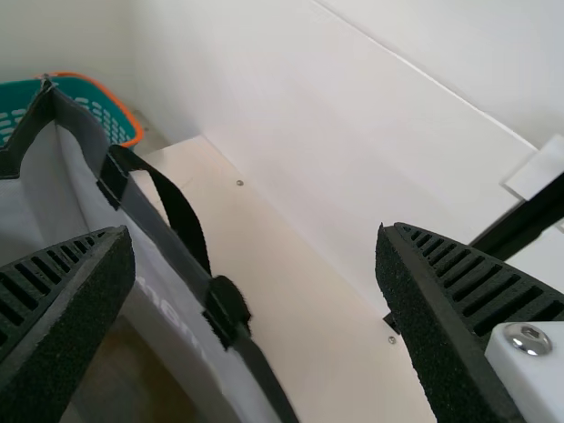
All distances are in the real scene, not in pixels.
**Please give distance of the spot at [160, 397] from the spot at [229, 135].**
Best guess: 0.506 m.

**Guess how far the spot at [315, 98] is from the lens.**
Its depth is about 0.562 m.

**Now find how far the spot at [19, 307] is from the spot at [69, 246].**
Somewhere around 0.025 m.

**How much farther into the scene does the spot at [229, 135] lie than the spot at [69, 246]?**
The spot at [229, 135] sits 0.669 m further back.

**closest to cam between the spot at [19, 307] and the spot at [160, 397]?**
The spot at [19, 307] is closer to the camera.

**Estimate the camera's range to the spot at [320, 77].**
That's 0.537 m.

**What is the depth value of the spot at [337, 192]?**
It's about 0.614 m away.

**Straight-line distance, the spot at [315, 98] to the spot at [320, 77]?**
They're about 0.035 m apart.

